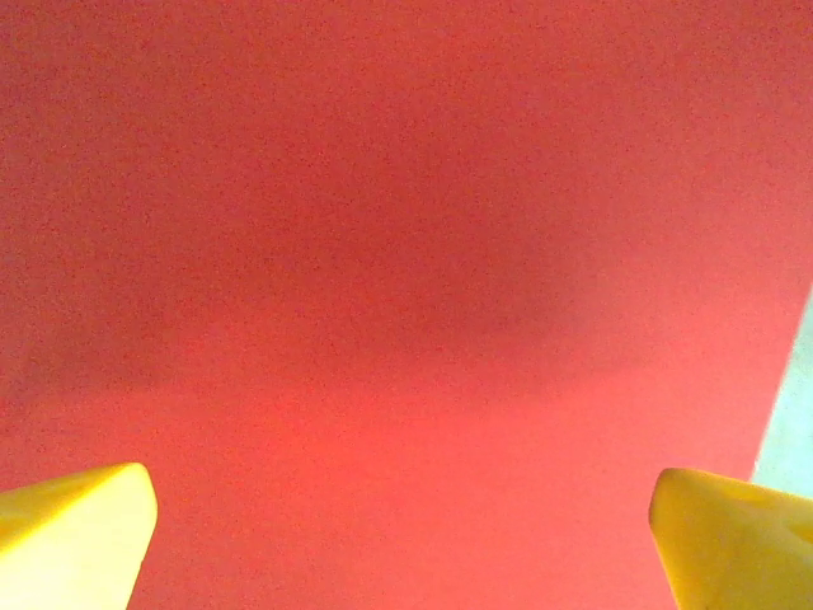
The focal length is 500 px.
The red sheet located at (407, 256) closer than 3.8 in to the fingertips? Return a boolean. true
